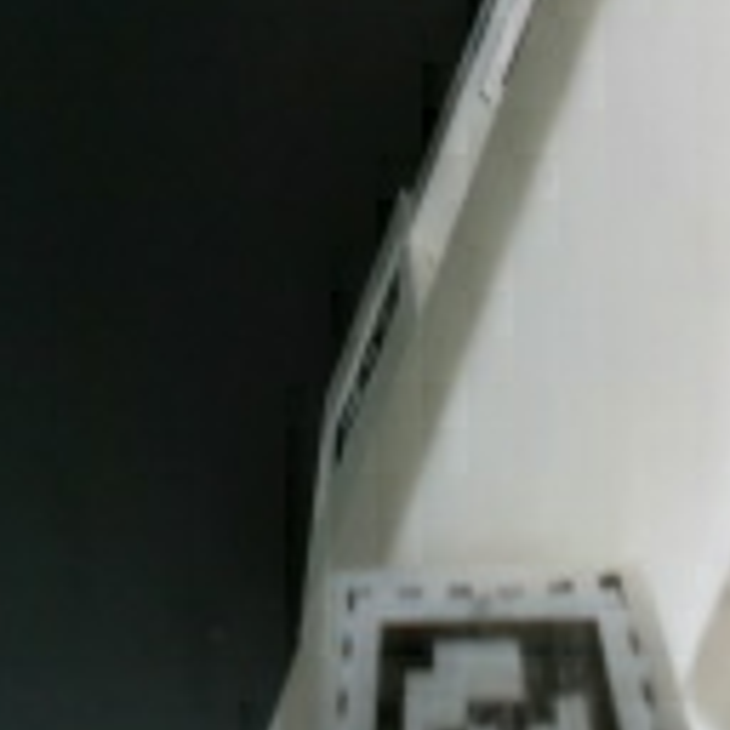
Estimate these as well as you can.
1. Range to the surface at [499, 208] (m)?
0.100 meters
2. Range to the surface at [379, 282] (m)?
0.177 meters
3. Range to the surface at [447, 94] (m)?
0.185 meters
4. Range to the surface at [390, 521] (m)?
0.099 meters
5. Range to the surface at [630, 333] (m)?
0.091 meters
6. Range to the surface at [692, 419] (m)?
0.092 meters
